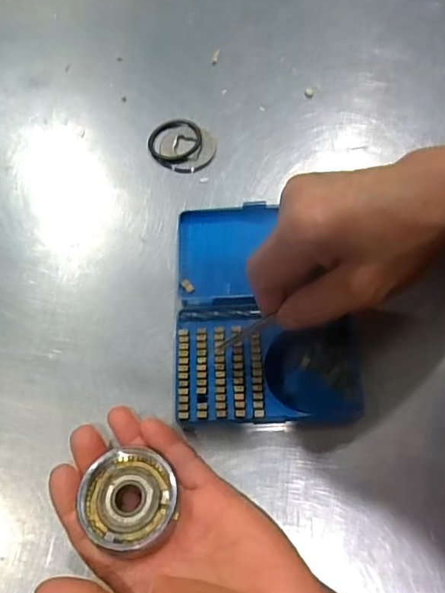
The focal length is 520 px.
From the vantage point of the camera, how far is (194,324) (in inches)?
12.24

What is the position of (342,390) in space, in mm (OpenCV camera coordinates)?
(70, 54, 305)

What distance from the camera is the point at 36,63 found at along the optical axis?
44.2 cm

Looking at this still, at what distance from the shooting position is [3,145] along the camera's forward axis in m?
0.408

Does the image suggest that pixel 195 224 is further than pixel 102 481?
Yes

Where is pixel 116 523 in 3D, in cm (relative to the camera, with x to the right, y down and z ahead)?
(-5.1, 10.9, 25.7)

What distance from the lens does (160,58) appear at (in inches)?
17.14

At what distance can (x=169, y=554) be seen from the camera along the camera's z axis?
25.7cm

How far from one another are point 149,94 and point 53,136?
3.27 inches

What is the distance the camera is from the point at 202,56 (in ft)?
1.410

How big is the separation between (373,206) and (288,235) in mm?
39

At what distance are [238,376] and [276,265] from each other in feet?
0.259

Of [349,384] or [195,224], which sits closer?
[349,384]

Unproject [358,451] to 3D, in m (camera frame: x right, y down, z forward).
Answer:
(0.076, 0.086, 0.296)

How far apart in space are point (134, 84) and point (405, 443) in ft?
1.099

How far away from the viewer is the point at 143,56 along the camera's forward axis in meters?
0.435

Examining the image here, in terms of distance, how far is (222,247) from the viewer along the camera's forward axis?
345mm

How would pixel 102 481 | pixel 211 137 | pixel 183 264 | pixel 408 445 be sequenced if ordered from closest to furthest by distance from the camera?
pixel 102 481, pixel 408 445, pixel 183 264, pixel 211 137

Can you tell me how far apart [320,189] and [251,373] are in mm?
114

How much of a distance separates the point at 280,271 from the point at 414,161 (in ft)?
0.285

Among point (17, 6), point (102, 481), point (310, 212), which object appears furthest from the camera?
point (17, 6)

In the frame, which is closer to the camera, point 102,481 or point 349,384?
point 102,481

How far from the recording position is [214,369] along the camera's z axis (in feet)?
0.973
